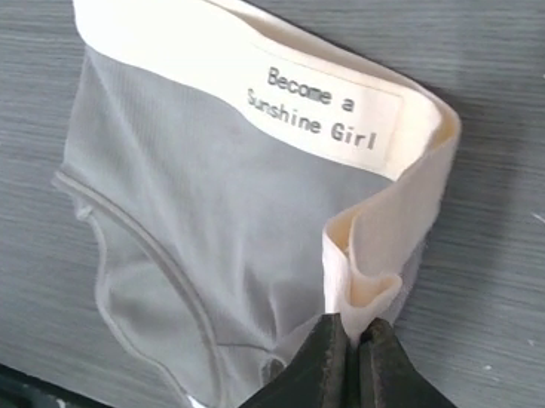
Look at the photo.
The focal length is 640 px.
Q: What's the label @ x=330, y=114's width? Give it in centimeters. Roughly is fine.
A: 3
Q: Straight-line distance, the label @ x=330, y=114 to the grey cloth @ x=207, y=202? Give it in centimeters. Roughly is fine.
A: 8
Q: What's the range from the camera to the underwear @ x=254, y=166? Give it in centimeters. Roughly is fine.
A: 27
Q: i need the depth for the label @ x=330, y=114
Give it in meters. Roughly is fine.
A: 0.23
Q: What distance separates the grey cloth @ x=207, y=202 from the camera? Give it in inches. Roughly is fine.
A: 11
